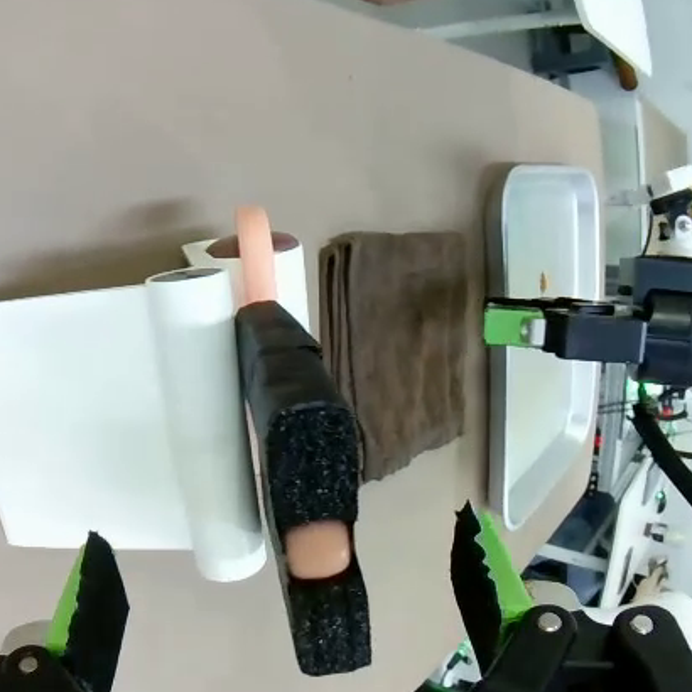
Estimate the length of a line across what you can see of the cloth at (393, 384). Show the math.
Actual span ~ 16.6 cm
Edges: (393, 235), (393, 471)
Apparent span = 471 - 235 = 236 px
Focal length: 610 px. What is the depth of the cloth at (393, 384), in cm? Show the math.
Depth = focal length * actual span / apparent span = 610 * 16.6 / 236 = 42.9 cm
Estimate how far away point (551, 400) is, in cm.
70.8
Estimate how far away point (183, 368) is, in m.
0.189
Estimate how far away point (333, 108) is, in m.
0.348
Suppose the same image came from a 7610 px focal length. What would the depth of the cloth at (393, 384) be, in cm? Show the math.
Depth = focal length * actual span / apparent span = 7610 * 16.6 / 236 = 535.3 cm
